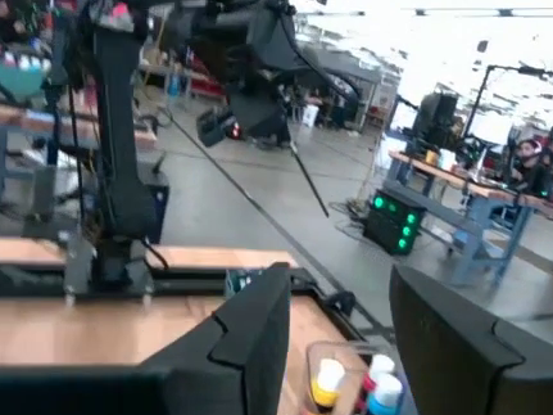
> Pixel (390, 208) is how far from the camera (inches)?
145.6
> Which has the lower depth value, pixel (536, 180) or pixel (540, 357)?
pixel (540, 357)
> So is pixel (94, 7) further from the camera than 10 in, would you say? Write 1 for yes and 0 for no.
1
